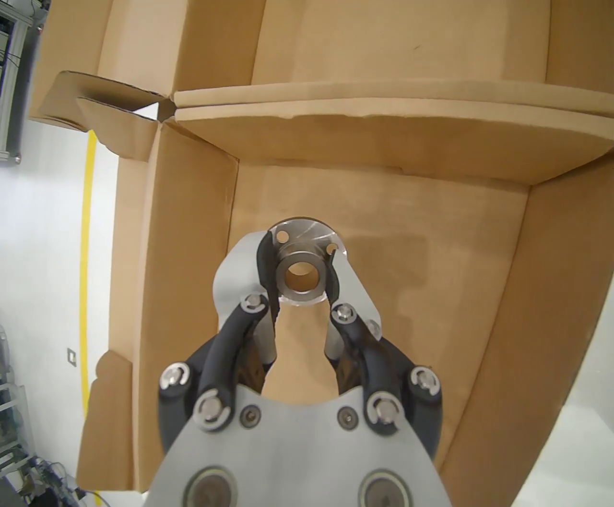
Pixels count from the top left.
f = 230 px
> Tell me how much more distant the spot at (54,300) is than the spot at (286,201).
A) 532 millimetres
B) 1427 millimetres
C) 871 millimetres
B
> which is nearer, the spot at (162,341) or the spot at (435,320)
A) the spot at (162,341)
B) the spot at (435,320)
B
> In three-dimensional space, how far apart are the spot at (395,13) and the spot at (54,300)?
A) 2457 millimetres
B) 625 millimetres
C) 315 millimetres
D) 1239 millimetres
A
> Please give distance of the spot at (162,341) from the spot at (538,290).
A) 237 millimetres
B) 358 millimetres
A
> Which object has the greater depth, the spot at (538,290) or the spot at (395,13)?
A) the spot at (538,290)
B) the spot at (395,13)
B
